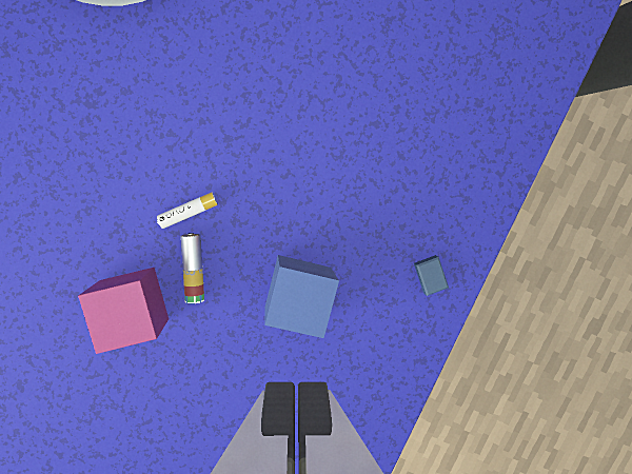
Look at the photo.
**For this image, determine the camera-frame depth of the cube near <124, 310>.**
0.318 m.

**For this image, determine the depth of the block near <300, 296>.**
0.324 m.

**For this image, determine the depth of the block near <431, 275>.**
0.361 m.

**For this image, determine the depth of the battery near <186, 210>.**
0.343 m.

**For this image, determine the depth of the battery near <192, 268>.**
0.345 m.

